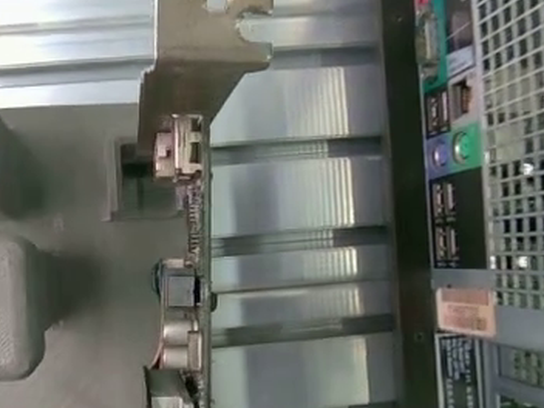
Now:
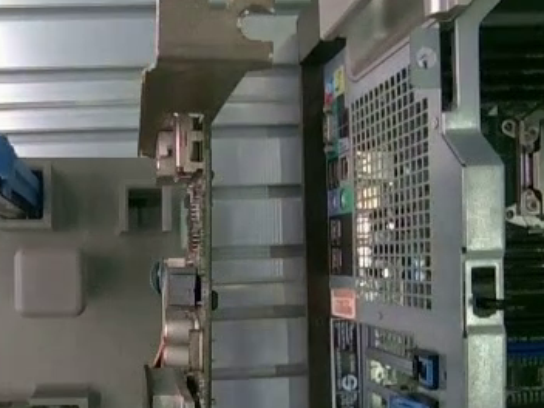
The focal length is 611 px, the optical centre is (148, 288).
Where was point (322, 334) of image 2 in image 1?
[423, 359]
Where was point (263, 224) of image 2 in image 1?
[323, 197]
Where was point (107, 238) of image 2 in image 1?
[90, 227]
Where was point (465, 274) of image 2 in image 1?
out of view
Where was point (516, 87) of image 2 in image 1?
out of view
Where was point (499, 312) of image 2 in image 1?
out of view
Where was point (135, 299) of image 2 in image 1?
[137, 317]
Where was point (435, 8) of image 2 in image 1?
out of view
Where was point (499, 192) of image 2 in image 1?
out of view
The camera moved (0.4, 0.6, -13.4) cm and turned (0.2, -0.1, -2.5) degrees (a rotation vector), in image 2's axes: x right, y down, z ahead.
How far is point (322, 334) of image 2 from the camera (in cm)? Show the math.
Match in image 1: (423, 359)
Lens distortion: small
Corrected for the turn = (423, 359) rotated by (-0.2, 0.1, 2.5) degrees = (421, 373)
Shift in x = 421 - 322 = 99 px
Pixels from centre = 421 - 148 = 273 px
Depth = (focal length * move right - pixels from centre * move ahead) / shift = (611 * 0.4 - 273 * (-13.4)) / 99 = (244.4 - (-3658.2)) / 99 = 3902.6 / 99 = 39.4 cm
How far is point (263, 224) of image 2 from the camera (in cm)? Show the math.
Match in image 1: (323, 197)
Lens distortion: small
Corrected for the turn = (323, 197) rotated by (-0.2, 0.1, 2.5) degrees = (328, 207)
Shift in x = 328 - 263 = 65 px
Pixels from centre = 328 - 148 = 180 px
Depth = (focal length * move right - pixels from centre * move ahead) / shift = (611 * 0.4 - 180 * (-13.4)) / 65 = (244.4 - (-2412)) / 65 = 2656.4 / 65 = 40.9 cm
